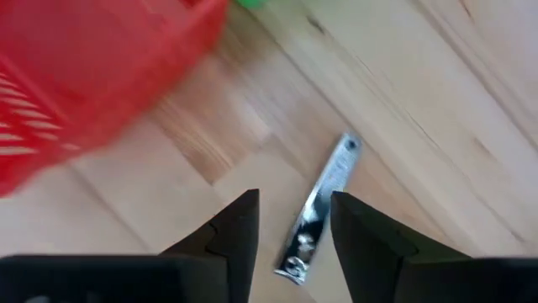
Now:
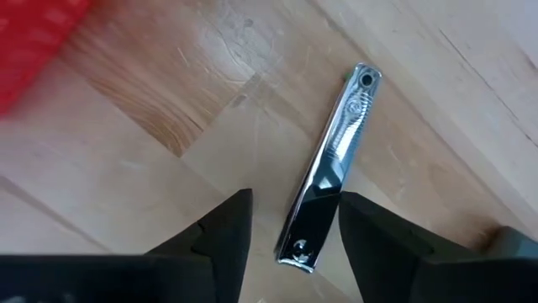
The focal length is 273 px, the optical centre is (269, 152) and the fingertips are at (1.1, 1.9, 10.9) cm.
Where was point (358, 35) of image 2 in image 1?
[349, 114]
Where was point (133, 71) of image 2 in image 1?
[190, 124]
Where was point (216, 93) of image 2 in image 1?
[243, 143]
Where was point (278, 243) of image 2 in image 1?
[276, 259]
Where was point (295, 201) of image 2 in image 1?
[292, 228]
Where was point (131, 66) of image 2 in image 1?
[190, 120]
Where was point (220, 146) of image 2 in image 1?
[241, 180]
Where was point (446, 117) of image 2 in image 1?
[413, 176]
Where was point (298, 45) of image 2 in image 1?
[304, 116]
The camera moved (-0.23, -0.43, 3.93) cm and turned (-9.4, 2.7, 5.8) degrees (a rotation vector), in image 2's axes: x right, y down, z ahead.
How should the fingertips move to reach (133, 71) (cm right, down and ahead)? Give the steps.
Match in image 1: (190, 124)
Lens distortion: small
Corrected for the turn = (190, 124) rotated by (9.4, -2.7, -5.8) degrees = (168, 86)
Shift in x = 168 - 133 = 35 px
Pixels from centre = 168 - 269 = -101 px
Depth = (focal length * move right - pixels from centre * move ahead) / shift = (273 * (-0.23) - (-101) * 3.93) / 35 = (-62.79 - (-396.93)) / 35 = 334.14 / 35 = 9.5 cm
Right of the camera = (x - centre x) * depth / focal length = (133 - 269) * 9.5 / 273 = -4.7 cm
Down from the camera = (y - centre y) * depth / focal length = (71 - 152) * 9.5 / 273 = -2.8 cm
Offset = (right, down, depth) - fingertips = (-4.7, -2.8, 9.5) - (1.1, 1.9, 10.9) = (-5.8, -4.7, -1.4) cm
If I closed now, would that point be between the fingertips? no
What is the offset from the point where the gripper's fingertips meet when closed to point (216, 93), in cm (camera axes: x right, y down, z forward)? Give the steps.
Match in image 1: (243, 143)
Lens distortion: small
Corrected for the turn = (243, 143) rotated by (9.4, -2.7, -5.8) degrees = (226, 101)
Shift in x = 226 - 216 = 10 px
Pixels from centre = 226 - 269 = -43 px
Depth = (focal length * move right - pixels from centre * move ahead) / shift = (273 * (-0.23) - (-43) * 3.93) / 10 = (-62.79 - (-168.99)) / 10 = 106.2 / 10 = 10.6 cm
Right of the camera = (x - centre x) * depth / focal length = (216 - 269) * 10.6 / 273 = -2.1 cm
Down from the camera = (y - centre y) * depth / focal length = (93 - 152) * 10.6 / 273 = -2.3 cm
Offset = (right, down, depth) - fingertips = (-2.1, -2.3, 10.6) - (1.1, 1.9, 10.9) = (-3.2, -4.2, -0.3) cm
If I closed now, would that point be between the fingertips? no
